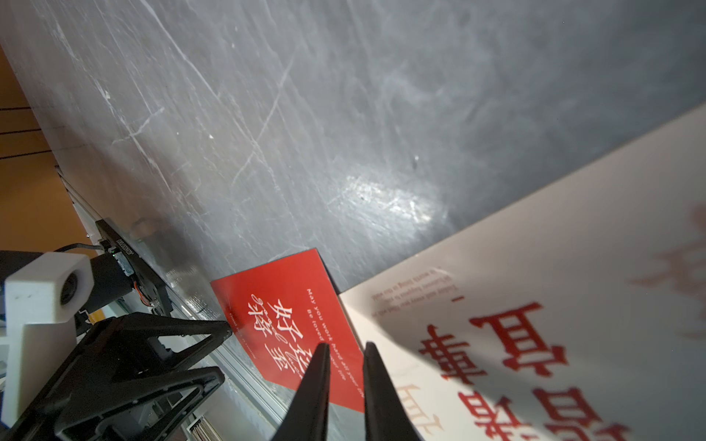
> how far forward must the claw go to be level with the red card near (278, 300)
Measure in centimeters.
approx. 4.9 cm
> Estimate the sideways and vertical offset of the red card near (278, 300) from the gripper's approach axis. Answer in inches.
left 1.6 in, down 0.8 in
